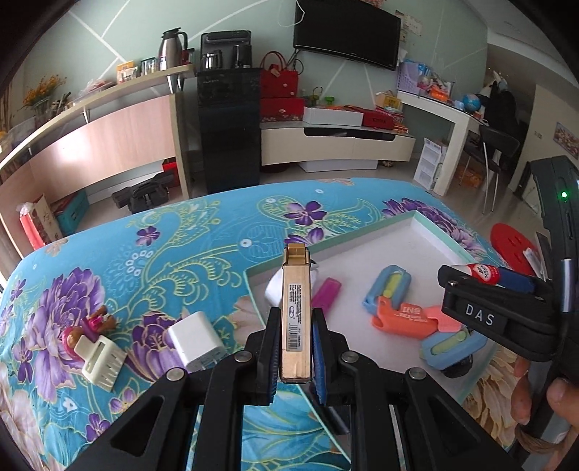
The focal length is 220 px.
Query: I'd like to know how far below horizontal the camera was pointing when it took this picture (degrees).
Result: 43
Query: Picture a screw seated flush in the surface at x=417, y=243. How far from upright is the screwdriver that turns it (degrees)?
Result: 3
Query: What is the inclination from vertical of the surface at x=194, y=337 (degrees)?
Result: 90
